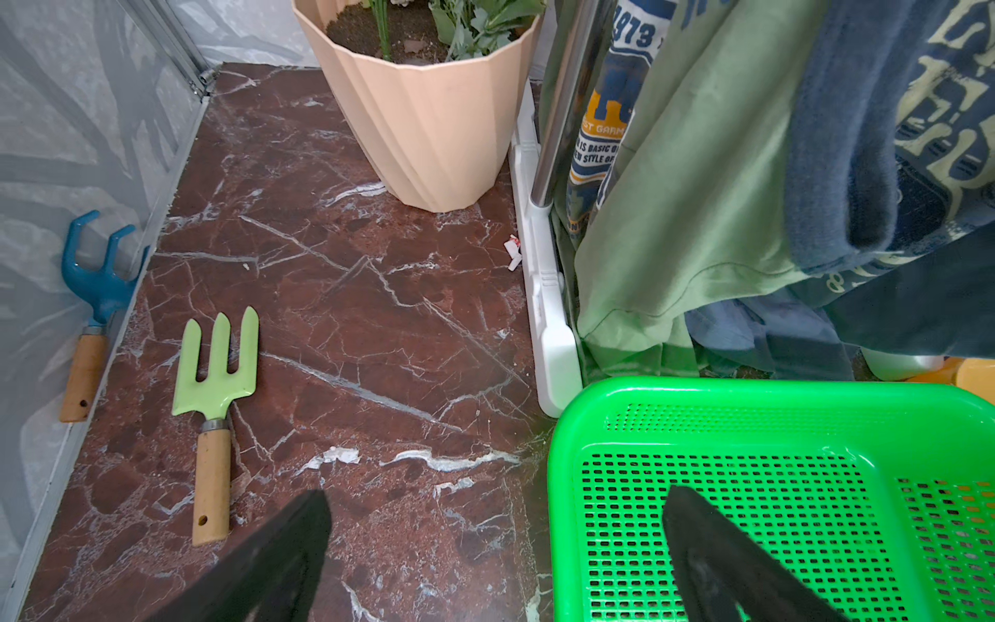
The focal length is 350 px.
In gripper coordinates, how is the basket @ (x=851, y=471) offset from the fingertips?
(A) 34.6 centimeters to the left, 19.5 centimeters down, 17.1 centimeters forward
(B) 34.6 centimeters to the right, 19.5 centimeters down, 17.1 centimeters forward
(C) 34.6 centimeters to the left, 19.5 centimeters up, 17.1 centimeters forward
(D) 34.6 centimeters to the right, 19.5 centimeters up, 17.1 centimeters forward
B

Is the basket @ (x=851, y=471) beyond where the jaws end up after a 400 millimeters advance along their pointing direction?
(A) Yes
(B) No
B

